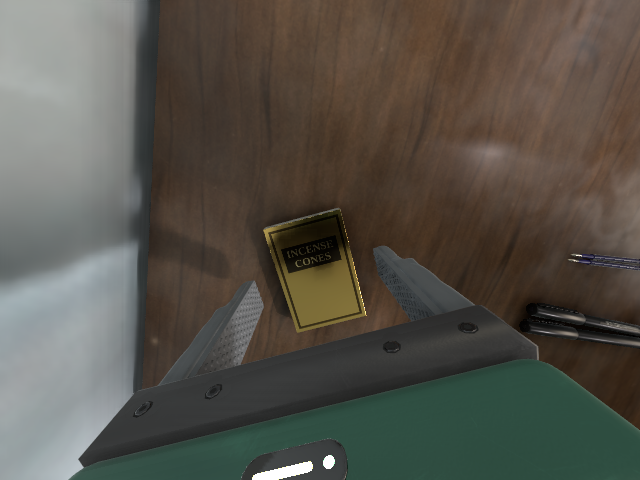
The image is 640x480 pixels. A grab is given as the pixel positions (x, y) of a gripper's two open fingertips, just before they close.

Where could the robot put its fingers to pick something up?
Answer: [[271, 280], [363, 256]]

